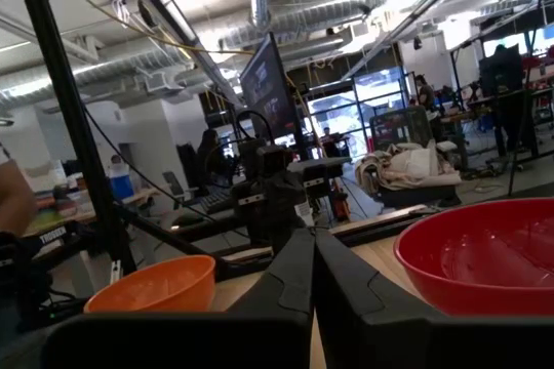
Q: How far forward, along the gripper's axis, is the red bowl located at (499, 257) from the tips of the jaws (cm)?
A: 27.7
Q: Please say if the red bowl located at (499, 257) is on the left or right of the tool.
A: right
